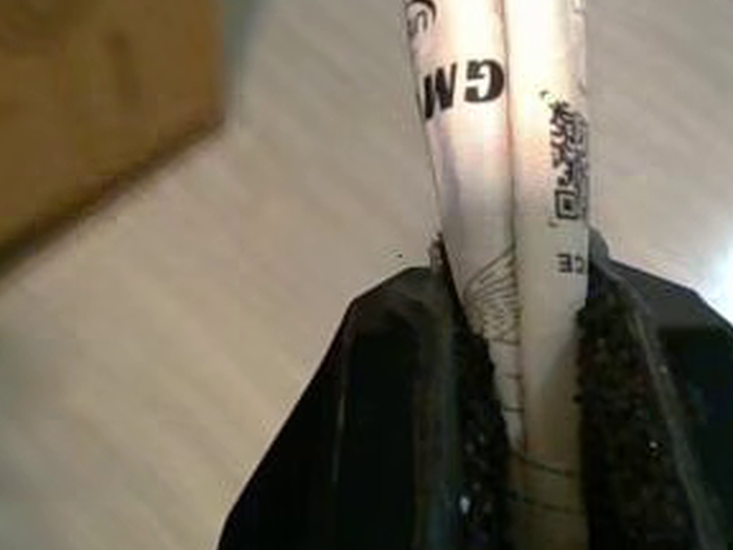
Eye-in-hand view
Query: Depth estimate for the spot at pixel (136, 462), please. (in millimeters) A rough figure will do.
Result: Judging by eye, the spot at pixel (136, 462) is 745 millimetres from the camera.
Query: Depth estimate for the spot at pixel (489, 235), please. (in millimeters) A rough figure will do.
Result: Judging by eye, the spot at pixel (489, 235) is 81 millimetres from the camera.
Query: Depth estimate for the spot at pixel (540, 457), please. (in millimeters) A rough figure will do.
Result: Judging by eye, the spot at pixel (540, 457) is 80 millimetres from the camera.
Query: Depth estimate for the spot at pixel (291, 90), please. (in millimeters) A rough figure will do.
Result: Judging by eye, the spot at pixel (291, 90) is 906 millimetres from the camera.
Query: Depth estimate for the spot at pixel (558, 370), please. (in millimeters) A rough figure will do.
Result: Judging by eye, the spot at pixel (558, 370) is 80 millimetres from the camera.
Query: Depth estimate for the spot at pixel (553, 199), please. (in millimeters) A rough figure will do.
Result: Judging by eye, the spot at pixel (553, 199) is 80 millimetres from the camera.
